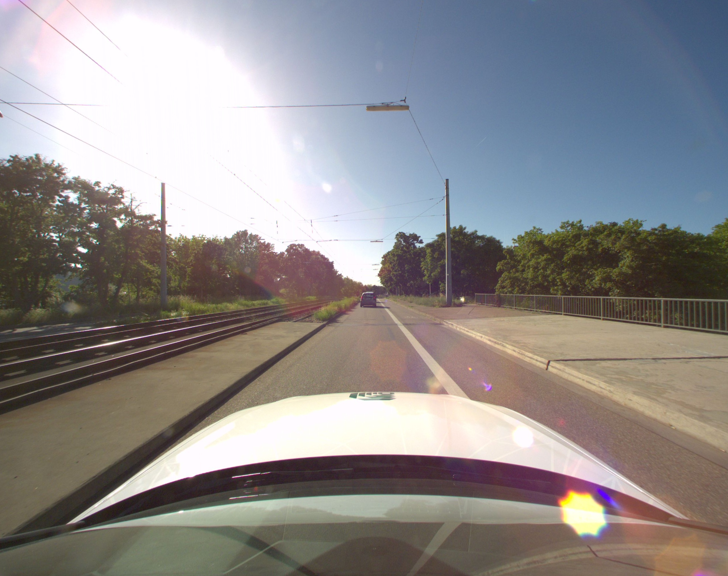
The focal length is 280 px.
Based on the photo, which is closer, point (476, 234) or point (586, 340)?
point (586, 340)

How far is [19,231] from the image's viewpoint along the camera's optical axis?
630 inches

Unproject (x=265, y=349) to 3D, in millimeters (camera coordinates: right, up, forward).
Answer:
(-2378, -1465, 6697)

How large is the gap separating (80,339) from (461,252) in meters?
33.1

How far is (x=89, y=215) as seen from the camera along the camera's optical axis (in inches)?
687

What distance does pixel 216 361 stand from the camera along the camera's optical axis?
5.53 m

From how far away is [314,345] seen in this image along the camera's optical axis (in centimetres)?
778

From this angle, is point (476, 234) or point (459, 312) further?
point (476, 234)

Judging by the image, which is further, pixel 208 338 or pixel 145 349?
pixel 208 338

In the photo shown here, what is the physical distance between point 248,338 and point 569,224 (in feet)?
127

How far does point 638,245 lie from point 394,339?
1374 cm

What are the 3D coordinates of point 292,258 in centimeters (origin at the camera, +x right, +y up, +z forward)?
(-1727, 714, 6689)

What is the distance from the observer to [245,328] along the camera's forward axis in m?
9.50

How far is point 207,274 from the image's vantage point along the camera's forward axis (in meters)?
39.3

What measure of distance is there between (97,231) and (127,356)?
1758cm

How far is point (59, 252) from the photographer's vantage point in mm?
14919

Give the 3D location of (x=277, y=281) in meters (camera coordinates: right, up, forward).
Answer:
(-20.41, 1.57, 64.90)

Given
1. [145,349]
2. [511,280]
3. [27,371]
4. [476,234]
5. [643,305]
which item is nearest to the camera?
[27,371]

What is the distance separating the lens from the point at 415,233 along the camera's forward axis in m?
42.7

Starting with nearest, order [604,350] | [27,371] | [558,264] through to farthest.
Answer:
[27,371]
[604,350]
[558,264]

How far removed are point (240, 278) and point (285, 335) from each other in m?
46.4

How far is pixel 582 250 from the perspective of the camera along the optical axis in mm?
15894

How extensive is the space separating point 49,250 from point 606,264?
30.7 m
